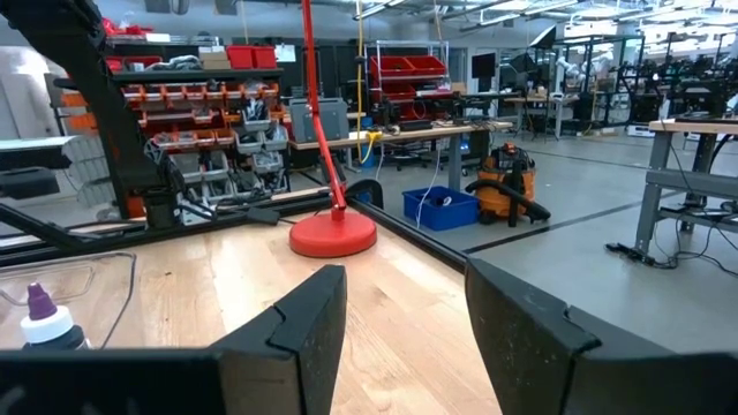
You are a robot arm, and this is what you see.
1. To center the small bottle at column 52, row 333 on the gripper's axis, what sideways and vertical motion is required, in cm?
23.8 centimetres left, 11.8 centimetres down
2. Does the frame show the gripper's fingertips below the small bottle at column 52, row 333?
no
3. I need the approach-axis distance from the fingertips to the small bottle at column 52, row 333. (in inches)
4.6 inches
